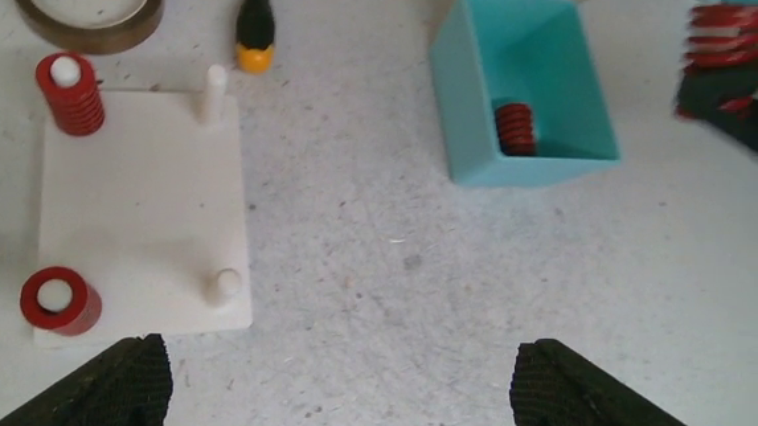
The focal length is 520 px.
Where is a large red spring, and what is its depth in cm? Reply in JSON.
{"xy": [65, 76], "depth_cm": 27.3}
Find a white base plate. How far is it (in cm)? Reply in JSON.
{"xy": [142, 201], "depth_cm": 31.8}
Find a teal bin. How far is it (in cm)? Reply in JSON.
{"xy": [509, 45], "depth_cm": 45.8}
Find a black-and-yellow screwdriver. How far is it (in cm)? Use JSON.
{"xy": [257, 25], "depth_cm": 37.0}
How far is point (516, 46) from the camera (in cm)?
45.8
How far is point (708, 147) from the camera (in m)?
0.512
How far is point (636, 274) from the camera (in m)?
0.432
